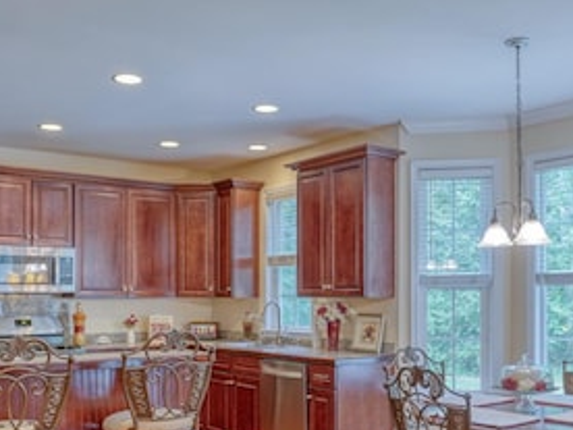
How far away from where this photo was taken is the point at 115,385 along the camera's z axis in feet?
11.6

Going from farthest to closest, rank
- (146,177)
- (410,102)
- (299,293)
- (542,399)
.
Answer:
(146,177), (299,293), (410,102), (542,399)

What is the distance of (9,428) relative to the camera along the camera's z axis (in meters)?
2.89

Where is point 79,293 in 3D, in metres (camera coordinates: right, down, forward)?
(-1.90, 0.74, 6.50)

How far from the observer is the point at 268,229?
7.01 metres

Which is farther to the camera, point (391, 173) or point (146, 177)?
point (146, 177)

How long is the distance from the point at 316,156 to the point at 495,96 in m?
1.75

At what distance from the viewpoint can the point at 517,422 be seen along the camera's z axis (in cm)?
316

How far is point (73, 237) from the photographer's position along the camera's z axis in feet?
21.4

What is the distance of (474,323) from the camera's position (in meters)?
5.38

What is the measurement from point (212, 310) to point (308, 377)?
2.53 metres

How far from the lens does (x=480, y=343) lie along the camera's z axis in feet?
17.5

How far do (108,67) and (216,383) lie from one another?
307 cm

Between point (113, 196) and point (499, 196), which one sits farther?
point (113, 196)

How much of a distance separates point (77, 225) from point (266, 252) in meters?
1.79

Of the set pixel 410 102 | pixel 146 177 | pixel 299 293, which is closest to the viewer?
pixel 410 102

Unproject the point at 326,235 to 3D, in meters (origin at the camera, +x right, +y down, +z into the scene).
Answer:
(0.33, 0.18, 5.76)

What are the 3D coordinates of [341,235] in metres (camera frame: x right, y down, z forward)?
(0.44, 0.18, 5.63)

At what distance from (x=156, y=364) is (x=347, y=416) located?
215 centimetres

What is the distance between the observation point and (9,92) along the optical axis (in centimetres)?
483

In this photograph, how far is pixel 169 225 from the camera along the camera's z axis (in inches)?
281

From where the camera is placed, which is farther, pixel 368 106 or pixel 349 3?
pixel 368 106

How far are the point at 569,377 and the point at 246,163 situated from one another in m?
3.99
